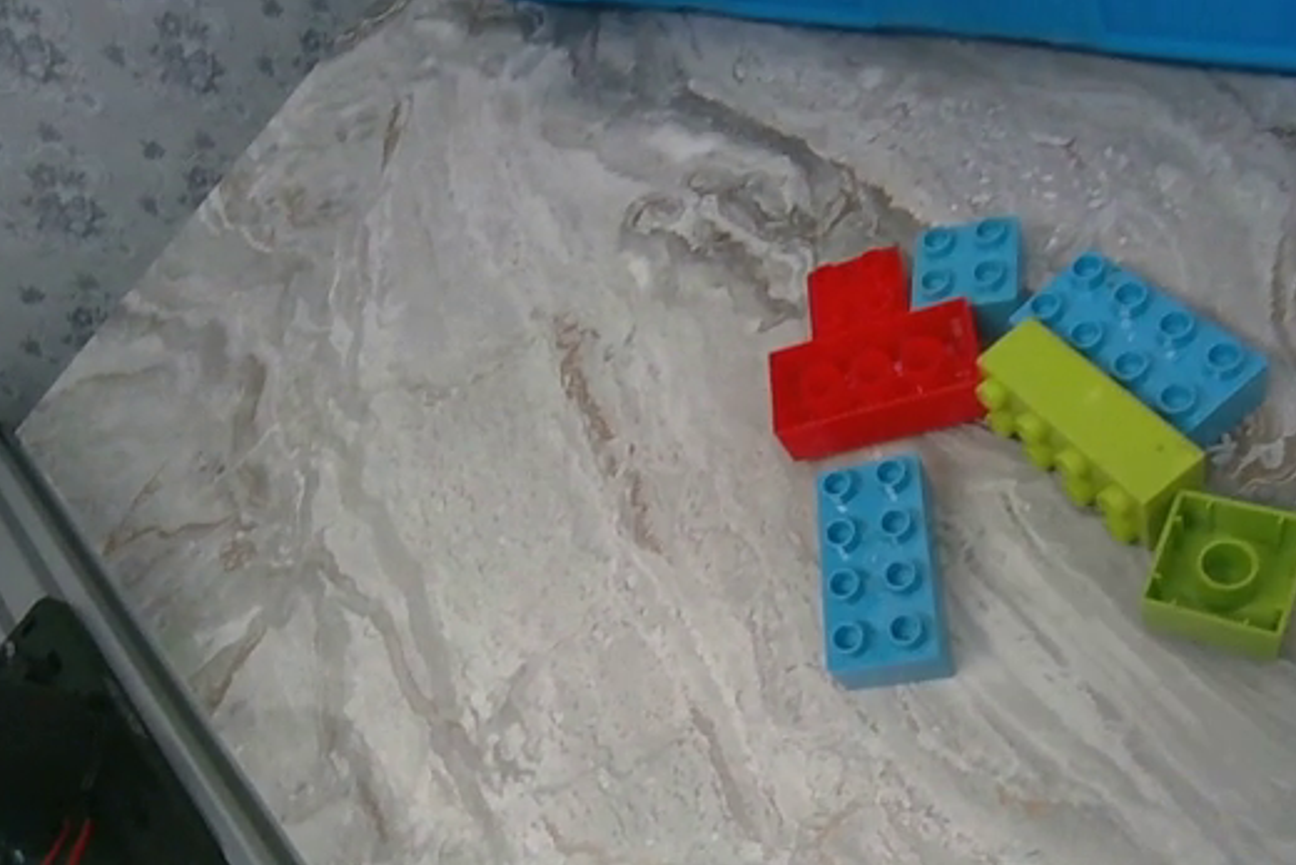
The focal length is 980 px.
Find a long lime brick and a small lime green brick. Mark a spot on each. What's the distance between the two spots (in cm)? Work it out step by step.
Long lime brick: pixel (1122, 459), depth ≈ 24.4 cm
Small lime green brick: pixel (1227, 557), depth ≈ 23.9 cm
Difference across the image ≈ 3.4 cm
Depth difference = 24.4 − 23.9 = 0.5 cm
Distance = √(difference across the image² + depth difference²) = √(3.4² + 0.5²) = 3.4 cm
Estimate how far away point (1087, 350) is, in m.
0.27
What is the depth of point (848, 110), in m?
0.37
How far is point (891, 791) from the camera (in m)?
0.27
